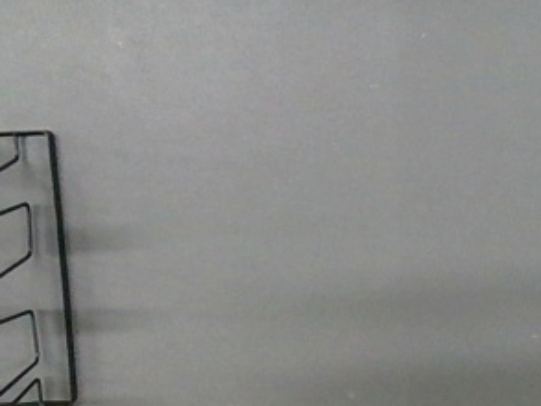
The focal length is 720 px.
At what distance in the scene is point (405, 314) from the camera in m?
0.571

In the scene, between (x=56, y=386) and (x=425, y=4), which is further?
(x=56, y=386)

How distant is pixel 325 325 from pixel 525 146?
0.210 m

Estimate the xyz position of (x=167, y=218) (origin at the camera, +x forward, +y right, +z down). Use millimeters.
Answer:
(569, -81, 13)

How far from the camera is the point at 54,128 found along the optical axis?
56.4 centimetres

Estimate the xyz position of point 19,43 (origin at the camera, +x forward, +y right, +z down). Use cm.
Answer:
(55.8, -19.0, -12.0)

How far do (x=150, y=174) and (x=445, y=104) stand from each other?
23.5 cm

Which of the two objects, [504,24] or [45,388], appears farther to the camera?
[45,388]

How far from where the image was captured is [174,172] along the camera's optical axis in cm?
56.5

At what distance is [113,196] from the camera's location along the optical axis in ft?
1.864

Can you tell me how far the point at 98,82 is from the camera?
559 millimetres

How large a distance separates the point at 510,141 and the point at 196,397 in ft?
1.067

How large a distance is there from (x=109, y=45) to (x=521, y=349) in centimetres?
40.5

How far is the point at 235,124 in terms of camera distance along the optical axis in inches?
22.03

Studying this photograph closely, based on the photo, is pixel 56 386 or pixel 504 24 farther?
pixel 56 386

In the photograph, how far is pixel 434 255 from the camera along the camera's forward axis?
0.566 m

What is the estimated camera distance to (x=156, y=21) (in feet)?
1.815

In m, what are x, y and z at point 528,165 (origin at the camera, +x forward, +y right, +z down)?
(0.557, 0.202, -0.029)

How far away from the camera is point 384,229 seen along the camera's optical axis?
22.23 inches

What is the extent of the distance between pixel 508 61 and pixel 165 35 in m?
0.261

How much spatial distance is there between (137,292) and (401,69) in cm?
27.1
